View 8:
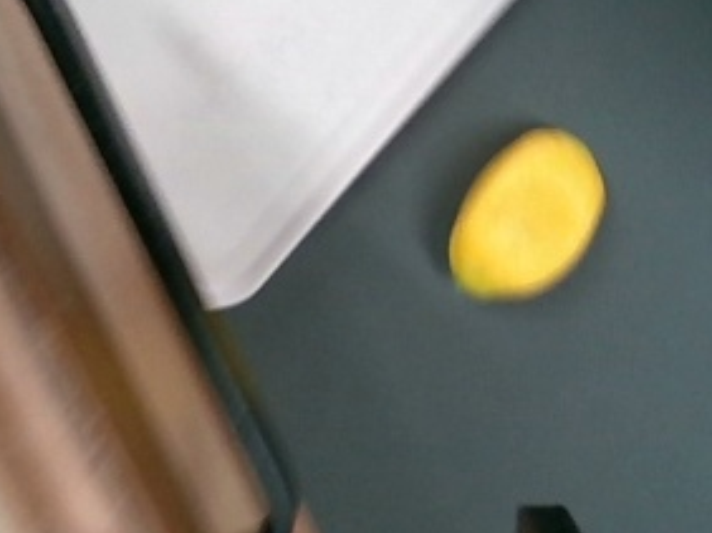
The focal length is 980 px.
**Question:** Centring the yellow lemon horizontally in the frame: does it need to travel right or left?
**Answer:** Left

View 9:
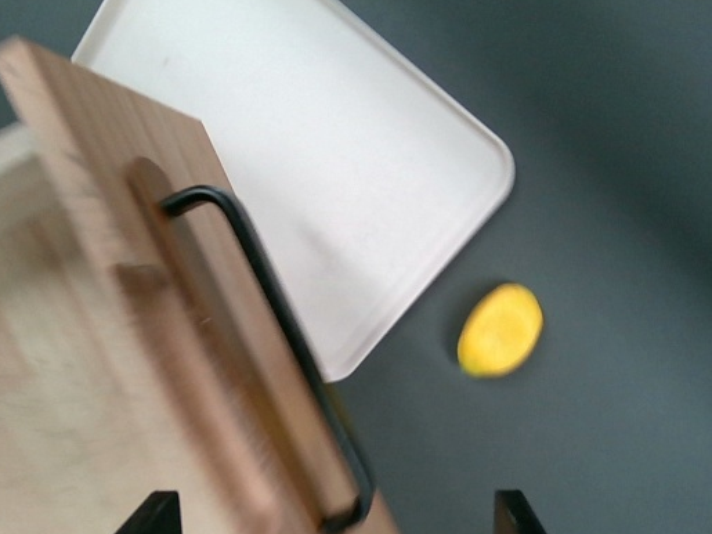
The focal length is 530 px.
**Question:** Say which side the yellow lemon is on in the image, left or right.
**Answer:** Right

